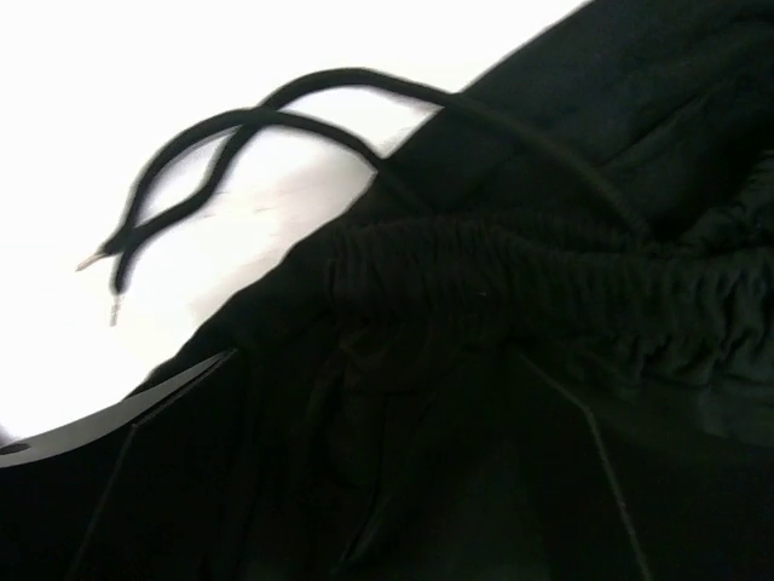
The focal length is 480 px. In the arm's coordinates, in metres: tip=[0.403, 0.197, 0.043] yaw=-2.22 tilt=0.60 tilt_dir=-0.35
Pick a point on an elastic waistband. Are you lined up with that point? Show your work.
Elastic waistband: at (484, 272)
Spot straight below the gripper: (373, 356)
Offset right in the image: about 0.033 m
Offset up in the image: about 0.033 m
Image right, in the arm's axes = (cos(yaw), sin(yaw)) = (cos(-2.22), sin(-2.22)) = (-0.605, -0.797)
Image up, in the arm's axes = (-sin(yaw), cos(yaw)) = (0.797, -0.605)
Move = offset right * image right + offset up * image up = 0.033 * (-0.605, -0.797) + 0.033 * (0.797, -0.605) = (0.006, -0.046) m
Goal = tip + move = (0.403, 0.197) + (0.006, -0.046) = (0.409, 0.151) m
Length of the move = sqrt(0.006^2 + (-0.046)^2) = 0.046 m
Lined up (within 0.02 m)? 0.046 >= 0.02, so no
